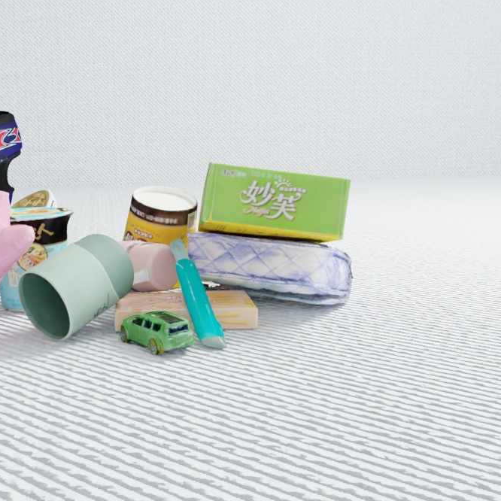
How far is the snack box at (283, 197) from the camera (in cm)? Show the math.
Opposite edges: (202, 196), (346, 212)
Actual size ≈ 17.7 cm
Size in the image = sqrt((346 - 202)^2 + (212 - 196)^2) = 145 px
Focal length ≈ 690 px
Distance = focal length * actual size / size in the image = 690 * 17.7 / 145 = 84.2 cm
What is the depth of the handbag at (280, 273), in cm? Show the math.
Opposite edges: (190, 257), (352, 275)
Actual size ≈ 20.5 cm
Size in the image = sqrt((352 - 190)^2 + (275 - 257)^2) = 163 px
Distance = focal length * actual size / size in the image = 690 * 20.5 / 163 = 86.8 cm
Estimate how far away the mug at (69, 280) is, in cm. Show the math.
Opposite edges: (28, 317), (128, 255)
Actual size ≈ 12.9 cm
Size in the image = sqrt((128 - 28)^2 + (317 - 255)^2) = 118 px
Distance = focal length * actual size / size in the image = 690 * 12.9 / 118 = 75.4 cm
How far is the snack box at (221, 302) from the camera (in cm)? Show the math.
Opposite edges: (115, 311), (257, 309)
Actual size ≈ 16.3 cm
Size in the image = sqrt((257 - 115)^2 + (311 - 309)^2) = 142 px
Distance = focal length * actual size / size in the image = 690 * 16.3 / 142 = 79.2 cm
